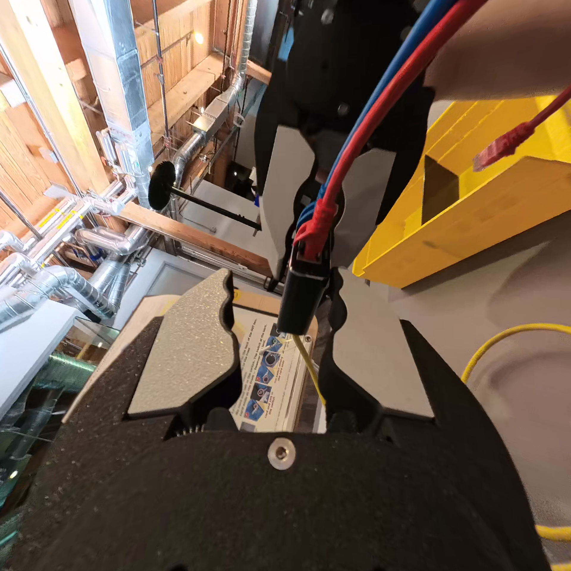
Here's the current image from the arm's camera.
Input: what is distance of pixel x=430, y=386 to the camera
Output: Maybe 6.8 cm.
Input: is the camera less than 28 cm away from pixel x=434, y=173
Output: No
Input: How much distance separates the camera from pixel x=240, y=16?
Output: Roughly 451.0 cm.
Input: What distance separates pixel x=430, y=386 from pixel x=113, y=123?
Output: 339.4 cm
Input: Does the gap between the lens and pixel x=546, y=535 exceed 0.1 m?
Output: Yes
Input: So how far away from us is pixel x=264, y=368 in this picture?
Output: Around 42.9 cm.
